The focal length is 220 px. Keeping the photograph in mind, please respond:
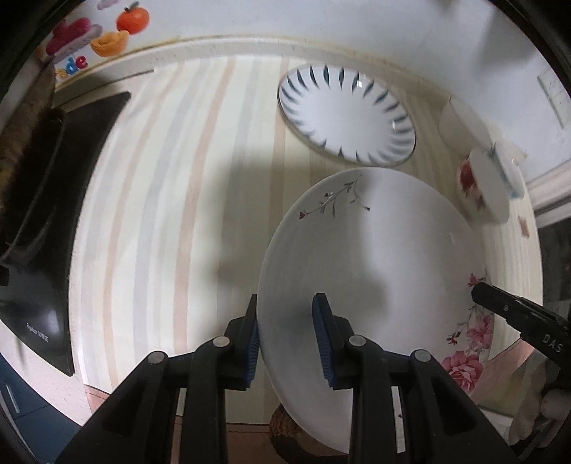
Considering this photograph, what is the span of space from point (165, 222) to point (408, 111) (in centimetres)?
44.8

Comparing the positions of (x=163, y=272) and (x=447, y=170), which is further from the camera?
(x=447, y=170)

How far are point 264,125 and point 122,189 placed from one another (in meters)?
0.204

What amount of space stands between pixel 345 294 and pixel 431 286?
8.3 cm

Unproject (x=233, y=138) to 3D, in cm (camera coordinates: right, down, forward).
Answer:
(-6.8, -13.0, 25.1)

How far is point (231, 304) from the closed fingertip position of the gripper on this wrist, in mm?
101

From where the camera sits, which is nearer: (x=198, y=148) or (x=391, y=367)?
(x=391, y=367)

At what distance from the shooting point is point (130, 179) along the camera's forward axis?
0.219m

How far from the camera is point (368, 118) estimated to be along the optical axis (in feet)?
0.970

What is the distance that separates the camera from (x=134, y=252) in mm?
203

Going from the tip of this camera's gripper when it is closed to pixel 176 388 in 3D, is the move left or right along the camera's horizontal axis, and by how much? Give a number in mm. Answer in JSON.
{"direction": "left", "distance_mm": 40}

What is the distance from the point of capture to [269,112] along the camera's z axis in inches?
10.56

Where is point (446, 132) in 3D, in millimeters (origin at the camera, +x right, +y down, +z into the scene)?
(314, -216, 313)

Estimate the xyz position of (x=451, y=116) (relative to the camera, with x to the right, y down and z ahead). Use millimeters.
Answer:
(304, -231, 273)

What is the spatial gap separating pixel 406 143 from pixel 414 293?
0.241 m

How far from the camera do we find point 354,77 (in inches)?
11.54

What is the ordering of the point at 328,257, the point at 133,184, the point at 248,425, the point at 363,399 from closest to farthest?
the point at 363,399 < the point at 328,257 < the point at 248,425 < the point at 133,184

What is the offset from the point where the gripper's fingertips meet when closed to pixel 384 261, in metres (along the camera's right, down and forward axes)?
(0.075, -0.019, 0.028)

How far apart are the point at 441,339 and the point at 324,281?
0.125m

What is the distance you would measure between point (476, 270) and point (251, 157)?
10.52 inches

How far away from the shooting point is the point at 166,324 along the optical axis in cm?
19.3

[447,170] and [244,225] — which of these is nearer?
[244,225]

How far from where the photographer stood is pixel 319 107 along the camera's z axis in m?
0.284

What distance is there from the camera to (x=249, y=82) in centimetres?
27.7

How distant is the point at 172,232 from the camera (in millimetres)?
215

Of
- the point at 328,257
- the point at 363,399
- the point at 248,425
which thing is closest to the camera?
the point at 363,399

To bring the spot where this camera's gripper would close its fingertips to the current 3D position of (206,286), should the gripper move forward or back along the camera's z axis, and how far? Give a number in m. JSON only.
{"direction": "forward", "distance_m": 0.079}
